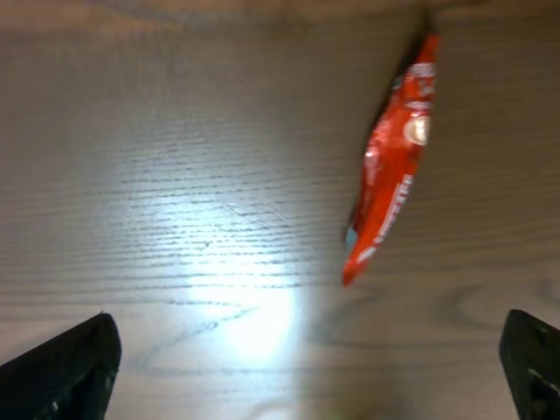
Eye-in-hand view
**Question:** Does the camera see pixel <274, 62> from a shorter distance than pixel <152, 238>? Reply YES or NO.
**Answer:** YES

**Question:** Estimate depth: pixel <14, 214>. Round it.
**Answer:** 24 cm

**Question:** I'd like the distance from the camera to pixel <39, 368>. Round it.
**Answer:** 7 cm

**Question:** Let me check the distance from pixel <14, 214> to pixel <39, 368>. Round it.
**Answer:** 21 cm

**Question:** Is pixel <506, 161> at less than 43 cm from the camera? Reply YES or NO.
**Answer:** YES

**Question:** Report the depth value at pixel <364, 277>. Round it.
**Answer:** 27 cm

